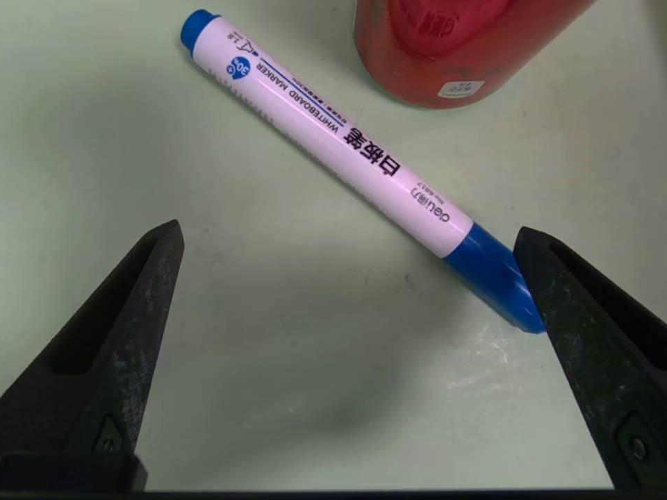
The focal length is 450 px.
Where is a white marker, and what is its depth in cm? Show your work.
Pixel: (341, 146)
Endpoints: (353, 189), (385, 151)
Span in the image = sqrt((385 - 353)**2 + (189 - 151)**2) = 50 px
Actual span ~ 1.5 cm
Depth = focal length * actual span / span in the image = 450 * 1.5 / 50 = 13.5 cm
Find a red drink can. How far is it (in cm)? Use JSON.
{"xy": [445, 42], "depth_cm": 10.3}
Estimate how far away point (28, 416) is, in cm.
6.5
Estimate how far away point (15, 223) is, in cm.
15.1
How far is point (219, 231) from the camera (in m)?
0.150
